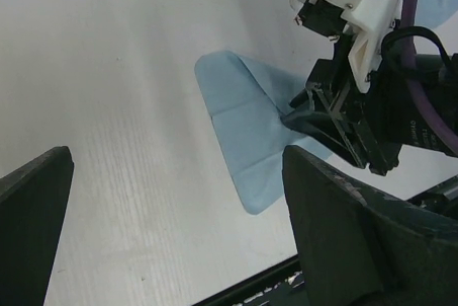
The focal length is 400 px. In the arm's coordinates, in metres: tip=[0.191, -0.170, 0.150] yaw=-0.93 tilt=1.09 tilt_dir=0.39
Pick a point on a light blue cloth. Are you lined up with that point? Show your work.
Light blue cloth: pixel (248, 93)
Going straight down, the gripper lands at: (91, 160)
Offset right in the picture ≈ 0.131 m
Offset up in the picture ≈ 0.056 m
Picture right, in the arm's axes = (cos(yaw), sin(yaw)) = (cos(-0.93), sin(-0.93)) = (0.598, -0.802)
Picture up, in the arm's axes = (-sin(yaw), cos(yaw)) = (0.802, 0.598)
Move = offset right × picture right + offset up × picture up = 0.131 × (0.598, -0.802) + 0.056 × (0.802, 0.598) = (0.123, -0.072) m
Target = tip + move = (0.191, -0.170) + (0.123, -0.072) = (0.314, -0.242) m
Length of the move = √(0.123² + (-0.072)²) = 0.143 m
Lined up (within 0.02 m)? 0.143 ≥ 0.02, so no
